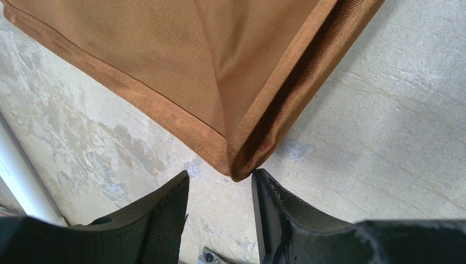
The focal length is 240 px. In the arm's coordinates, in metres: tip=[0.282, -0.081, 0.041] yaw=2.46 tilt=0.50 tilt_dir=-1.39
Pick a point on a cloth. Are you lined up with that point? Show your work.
Cloth: at (220, 64)
Spot straight below the gripper: (229, 167)
Error right in the picture ≈ -0.009 m
Error up in the picture ≈ 0.062 m
Picture right, in the arm's axes = (cos(yaw), sin(yaw)) = (cos(2.46), sin(2.46)) = (-0.777, 0.630)
Picture up, in the arm's axes = (-sin(yaw), cos(yaw)) = (-0.630, -0.777)
Move = error right * picture right + error up * picture up = -0.009 * (-0.777, 0.630) + 0.062 * (-0.630, -0.777) = (-0.032, -0.054) m
Target = tip + move = (0.282, -0.081) + (-0.032, -0.054) = (0.250, -0.135) m
Length of the move = sqrt((-0.032)^2 + (-0.054)^2) = 0.063 m
Lined up (within 0.02 m)? 0.063 >= 0.02, so no
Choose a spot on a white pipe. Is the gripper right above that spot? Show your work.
White pipe: at (18, 172)
Spot straight below the gripper: (229, 167)
Error right in the picture ≈ -0.275 m
Error up in the picture ≈ -0.087 m
Picture right, in the arm's axes = (cos(yaw), sin(yaw)) = (cos(2.46), sin(2.46)) = (-0.777, 0.630)
Picture up, in the arm's axes = (-sin(yaw), cos(yaw)) = (-0.630, -0.777)
Move = error right * picture right + error up * picture up = -0.275 * (-0.777, 0.630) + (-0.087) * (-0.630, -0.777) = (0.268, -0.106) m
Target = tip + move = (0.282, -0.081) + (0.268, -0.106) = (0.550, -0.187) m
Length of the move = sqrt(0.268^2 + (-0.106)^2) = 0.288 m
Lined up (within 0.02 m)? 0.288 >= 0.02, so no
